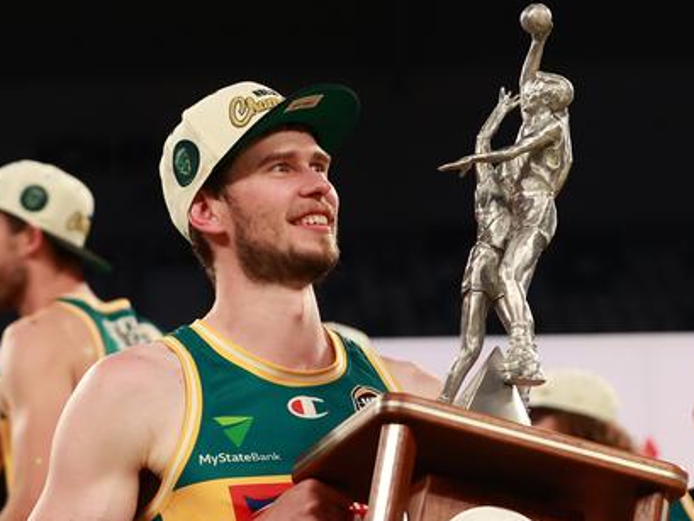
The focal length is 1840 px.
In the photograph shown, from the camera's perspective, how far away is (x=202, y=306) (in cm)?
760

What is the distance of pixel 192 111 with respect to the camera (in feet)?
8.99

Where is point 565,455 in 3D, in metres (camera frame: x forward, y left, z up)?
(2.06, -0.25, -0.22)

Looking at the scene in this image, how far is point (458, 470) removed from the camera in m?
2.16

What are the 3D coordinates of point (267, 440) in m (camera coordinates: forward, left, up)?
(2.54, 0.11, -0.25)

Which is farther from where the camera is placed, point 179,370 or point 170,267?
point 170,267

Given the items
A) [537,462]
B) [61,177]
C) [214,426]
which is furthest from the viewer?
[61,177]

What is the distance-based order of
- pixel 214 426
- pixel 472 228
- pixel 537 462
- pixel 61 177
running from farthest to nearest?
1. pixel 472 228
2. pixel 61 177
3. pixel 214 426
4. pixel 537 462

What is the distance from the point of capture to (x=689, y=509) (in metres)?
3.88

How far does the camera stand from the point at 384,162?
310 inches

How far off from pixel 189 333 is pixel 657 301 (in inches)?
202

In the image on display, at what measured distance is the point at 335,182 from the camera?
25.8 ft

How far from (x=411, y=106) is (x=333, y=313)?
0.97 meters

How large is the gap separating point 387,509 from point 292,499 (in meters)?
0.24

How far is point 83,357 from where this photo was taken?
15.8 feet

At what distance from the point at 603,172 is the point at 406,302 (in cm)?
100

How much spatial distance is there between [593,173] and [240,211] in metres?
5.21

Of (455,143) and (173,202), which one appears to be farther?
(455,143)

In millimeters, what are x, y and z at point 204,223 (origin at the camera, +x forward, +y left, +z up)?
(2730, 212, 55)

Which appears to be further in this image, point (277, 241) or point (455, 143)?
point (455, 143)

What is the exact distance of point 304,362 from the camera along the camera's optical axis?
8.79ft

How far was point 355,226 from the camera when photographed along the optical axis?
7.82 metres

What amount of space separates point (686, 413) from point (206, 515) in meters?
4.11
